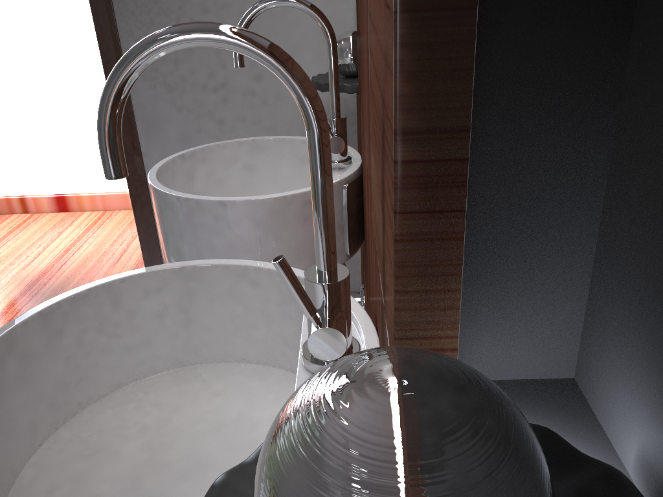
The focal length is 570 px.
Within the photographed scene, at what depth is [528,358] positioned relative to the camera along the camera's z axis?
0.36 m

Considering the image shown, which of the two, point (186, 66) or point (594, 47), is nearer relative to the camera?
point (594, 47)

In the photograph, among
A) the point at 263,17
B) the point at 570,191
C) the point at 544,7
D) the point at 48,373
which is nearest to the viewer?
the point at 544,7

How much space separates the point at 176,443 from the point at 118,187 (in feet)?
9.63

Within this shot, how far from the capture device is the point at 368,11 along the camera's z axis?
0.57 m

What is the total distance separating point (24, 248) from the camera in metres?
2.95

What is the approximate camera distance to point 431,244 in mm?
327

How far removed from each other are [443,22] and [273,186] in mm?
1093

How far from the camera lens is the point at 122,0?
144 cm

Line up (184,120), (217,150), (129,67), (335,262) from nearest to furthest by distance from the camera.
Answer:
(129,67) < (335,262) < (217,150) < (184,120)

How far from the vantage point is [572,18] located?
0.28 metres

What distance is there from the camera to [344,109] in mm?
1547

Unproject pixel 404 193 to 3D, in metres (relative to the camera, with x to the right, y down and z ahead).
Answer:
(0.04, -0.03, 0.31)

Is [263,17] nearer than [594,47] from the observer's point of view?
No

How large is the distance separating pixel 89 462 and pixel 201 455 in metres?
0.13

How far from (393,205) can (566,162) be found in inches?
3.7

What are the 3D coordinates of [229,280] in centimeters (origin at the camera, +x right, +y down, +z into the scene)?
(-13, 4, 74)

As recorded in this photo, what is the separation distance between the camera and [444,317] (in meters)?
0.35

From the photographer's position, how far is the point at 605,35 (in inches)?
11.1

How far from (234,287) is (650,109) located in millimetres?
564

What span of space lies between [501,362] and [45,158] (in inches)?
135

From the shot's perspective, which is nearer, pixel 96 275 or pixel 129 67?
pixel 129 67

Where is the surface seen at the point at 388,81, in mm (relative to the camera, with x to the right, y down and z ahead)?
(32, -95, 326)
